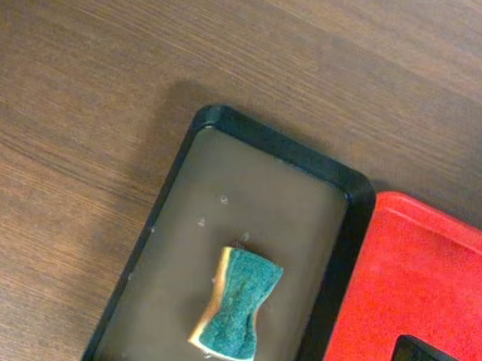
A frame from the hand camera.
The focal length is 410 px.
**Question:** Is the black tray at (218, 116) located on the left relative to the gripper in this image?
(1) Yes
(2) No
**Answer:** 2

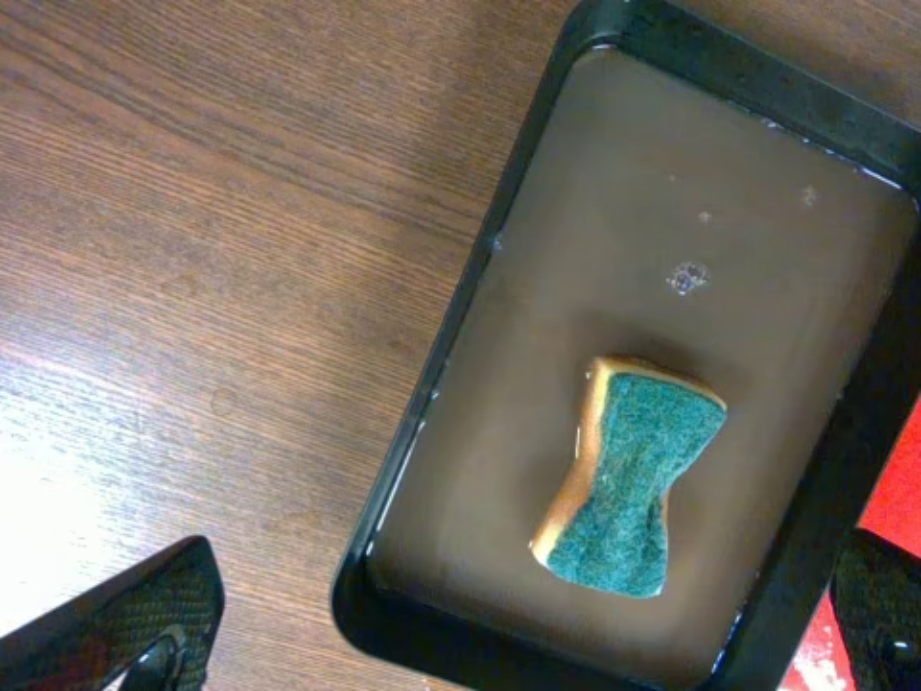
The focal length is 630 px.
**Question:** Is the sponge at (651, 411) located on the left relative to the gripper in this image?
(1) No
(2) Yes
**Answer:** 1

